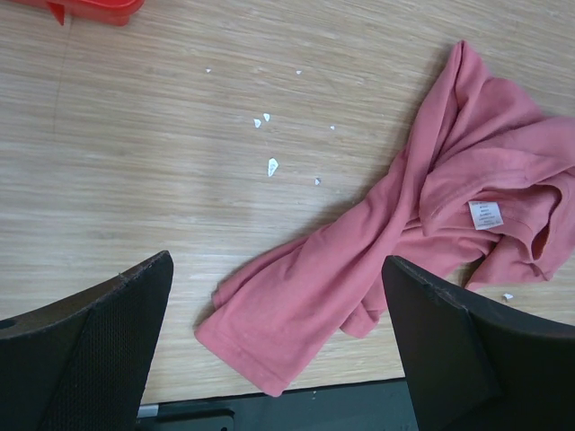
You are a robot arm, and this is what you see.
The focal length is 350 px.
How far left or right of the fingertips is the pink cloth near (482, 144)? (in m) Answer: Right: 0.196 m.
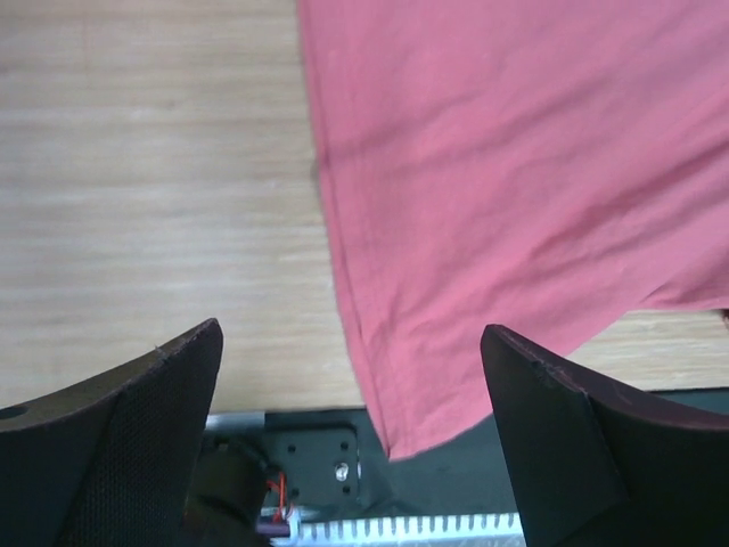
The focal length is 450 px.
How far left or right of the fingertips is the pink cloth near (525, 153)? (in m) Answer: Right: 0.113 m.
